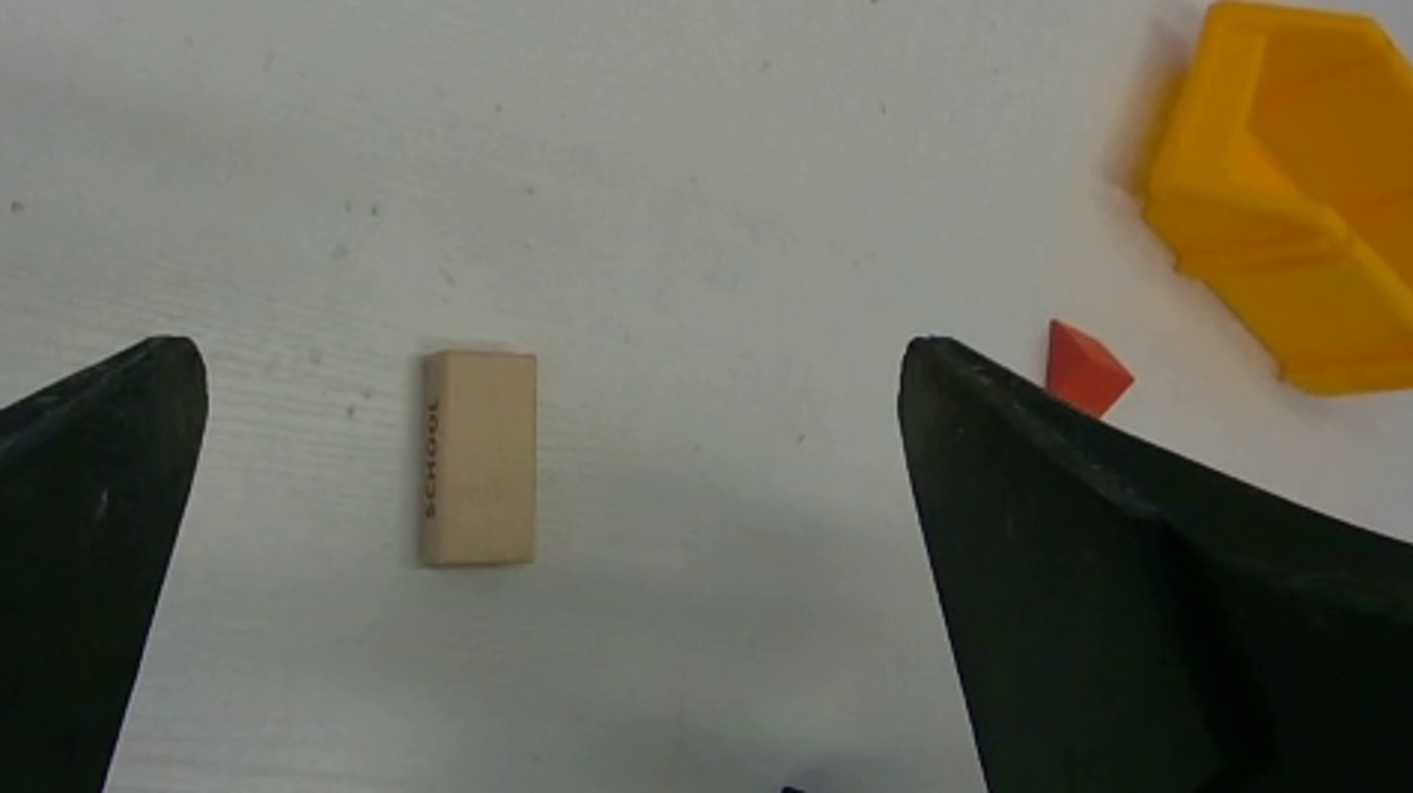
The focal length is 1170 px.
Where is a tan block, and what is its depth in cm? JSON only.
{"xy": [481, 457], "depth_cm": 32.8}
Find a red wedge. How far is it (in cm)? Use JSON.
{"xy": [1086, 368], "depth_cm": 47.4}
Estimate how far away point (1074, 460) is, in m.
0.099
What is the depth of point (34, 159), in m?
0.296
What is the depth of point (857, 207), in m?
0.439
